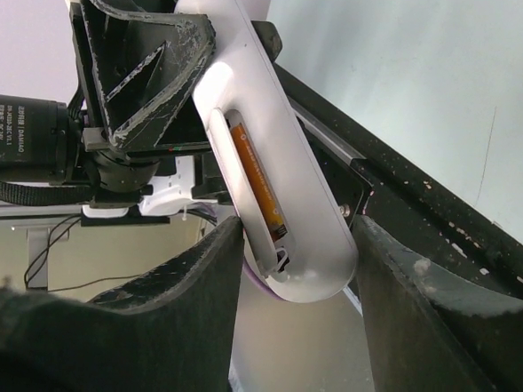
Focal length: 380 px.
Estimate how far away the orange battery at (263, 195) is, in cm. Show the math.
True span ~ 4.6 cm
Opposite edges: (235, 126), (281, 237)
Span in the image = sqrt((281 - 235)**2 + (237 - 126)**2) = 120 px
Depth = focal length * true span / span in the image = 380 * 4.6 / 120 = 14.6 cm
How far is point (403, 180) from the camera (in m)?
0.36
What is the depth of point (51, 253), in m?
0.65
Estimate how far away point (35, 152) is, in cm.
23.6
